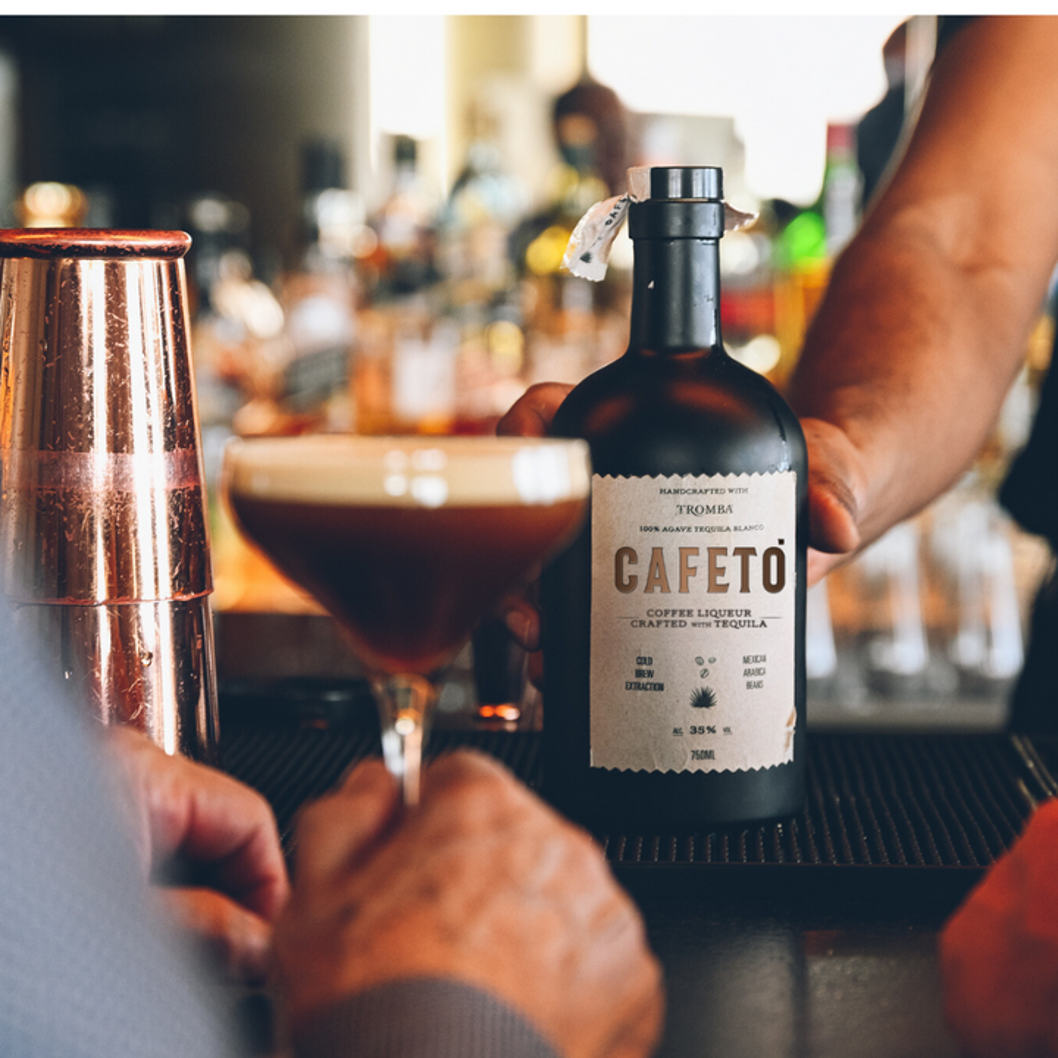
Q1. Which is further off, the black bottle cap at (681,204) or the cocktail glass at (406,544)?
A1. the black bottle cap

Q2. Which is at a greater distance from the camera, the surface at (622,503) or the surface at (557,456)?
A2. the surface at (622,503)

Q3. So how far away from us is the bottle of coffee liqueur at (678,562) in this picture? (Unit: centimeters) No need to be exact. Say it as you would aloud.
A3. seventy-nine centimetres

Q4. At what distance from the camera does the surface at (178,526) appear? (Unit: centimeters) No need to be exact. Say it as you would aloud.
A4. eighty centimetres

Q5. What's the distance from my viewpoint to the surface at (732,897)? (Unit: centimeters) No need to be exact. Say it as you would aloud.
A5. seventy-five centimetres

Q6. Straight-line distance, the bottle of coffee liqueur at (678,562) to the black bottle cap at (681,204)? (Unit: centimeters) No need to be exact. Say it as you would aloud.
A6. twelve centimetres

